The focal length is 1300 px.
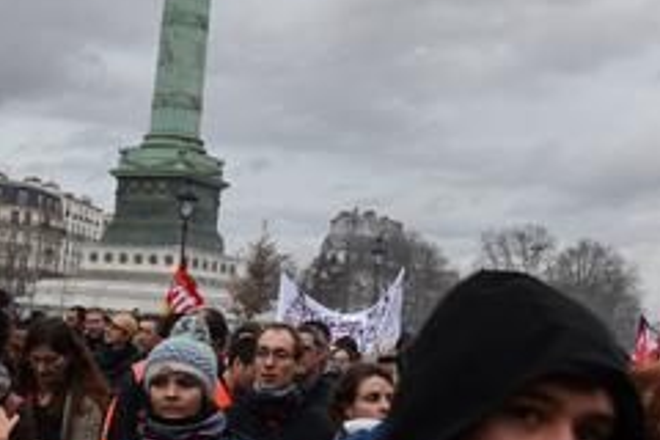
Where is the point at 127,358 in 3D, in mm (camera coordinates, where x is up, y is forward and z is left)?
(-1370, 13075, 1995)

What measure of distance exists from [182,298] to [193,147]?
1309 inches

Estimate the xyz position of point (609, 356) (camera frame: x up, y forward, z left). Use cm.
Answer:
(-18, 169, -36)

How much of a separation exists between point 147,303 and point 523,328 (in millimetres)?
51043

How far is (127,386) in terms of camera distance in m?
6.79

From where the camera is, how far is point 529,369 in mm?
1611

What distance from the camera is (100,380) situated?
6435 mm

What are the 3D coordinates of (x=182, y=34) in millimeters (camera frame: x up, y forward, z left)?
(7082, 49481, 5592)

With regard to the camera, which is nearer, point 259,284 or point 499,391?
point 499,391

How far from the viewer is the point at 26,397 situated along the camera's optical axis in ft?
20.6

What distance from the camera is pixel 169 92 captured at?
49843 mm

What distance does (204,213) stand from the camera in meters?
52.2

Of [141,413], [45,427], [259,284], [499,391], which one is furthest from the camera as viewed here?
[259,284]

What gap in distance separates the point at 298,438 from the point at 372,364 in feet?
3.29

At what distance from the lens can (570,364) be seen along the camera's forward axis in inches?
64.3

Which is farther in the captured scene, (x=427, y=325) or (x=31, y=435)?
(x=31, y=435)

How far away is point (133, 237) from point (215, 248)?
3.41 metres

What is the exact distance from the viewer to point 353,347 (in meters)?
17.4

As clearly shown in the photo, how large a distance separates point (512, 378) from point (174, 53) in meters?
48.7

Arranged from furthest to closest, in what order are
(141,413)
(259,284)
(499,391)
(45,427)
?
(259,284), (45,427), (141,413), (499,391)

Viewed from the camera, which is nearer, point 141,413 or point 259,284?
point 141,413

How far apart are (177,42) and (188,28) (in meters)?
0.68

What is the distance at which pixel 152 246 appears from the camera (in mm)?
51698
